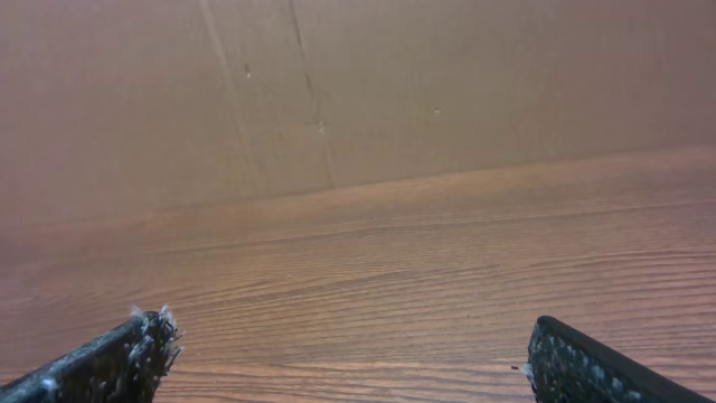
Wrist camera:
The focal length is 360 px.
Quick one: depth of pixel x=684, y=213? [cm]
39.6cm
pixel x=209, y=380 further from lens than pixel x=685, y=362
yes
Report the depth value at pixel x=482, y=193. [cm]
53.2cm
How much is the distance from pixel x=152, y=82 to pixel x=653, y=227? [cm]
74.9cm
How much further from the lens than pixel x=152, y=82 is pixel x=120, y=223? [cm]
9.9cm
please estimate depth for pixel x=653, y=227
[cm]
38.5cm
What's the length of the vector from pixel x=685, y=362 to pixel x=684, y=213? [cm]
21.8cm
